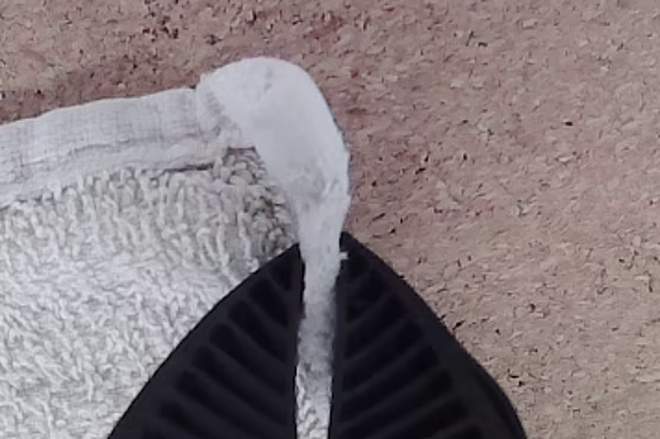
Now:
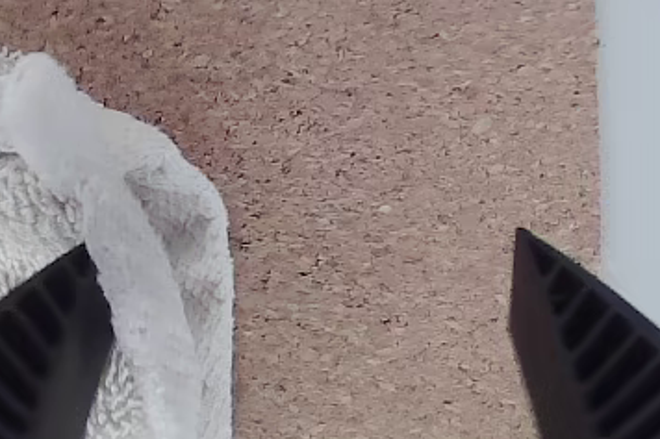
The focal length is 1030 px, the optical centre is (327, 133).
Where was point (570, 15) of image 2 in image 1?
out of view
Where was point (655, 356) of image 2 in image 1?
on the gripper
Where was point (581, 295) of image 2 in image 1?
on the gripper
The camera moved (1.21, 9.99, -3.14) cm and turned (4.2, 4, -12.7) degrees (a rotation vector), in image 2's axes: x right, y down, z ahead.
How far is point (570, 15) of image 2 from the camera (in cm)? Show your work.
Match in image 1: out of view, so can't triangulate
Depth by eye ~ 16.3 cm
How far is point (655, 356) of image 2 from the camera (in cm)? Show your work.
Match in image 1: it moves with the camera, so can't triangulate
Depth by eye ~ 10.4 cm
